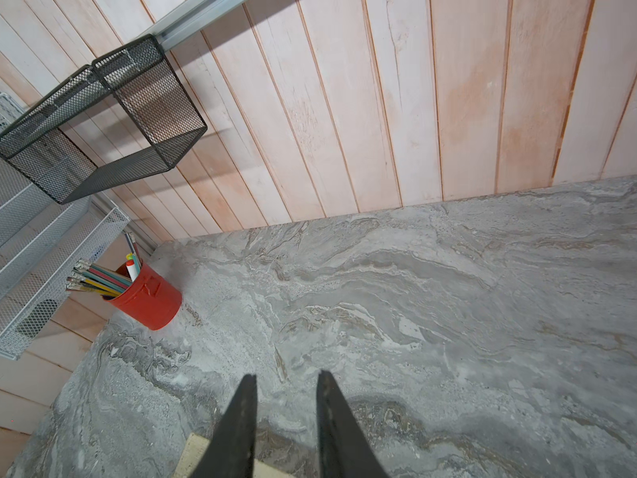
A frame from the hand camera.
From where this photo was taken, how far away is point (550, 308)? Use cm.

It's about 33.5cm away.

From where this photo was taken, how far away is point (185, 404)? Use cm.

It's about 39.9cm away.

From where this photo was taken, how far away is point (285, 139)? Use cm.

It's about 46.7cm away.

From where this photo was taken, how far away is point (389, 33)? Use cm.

It's about 34.3cm away.

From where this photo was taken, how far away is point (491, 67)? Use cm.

It's about 35.4cm away.

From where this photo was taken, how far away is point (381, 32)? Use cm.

It's about 34.3cm away.

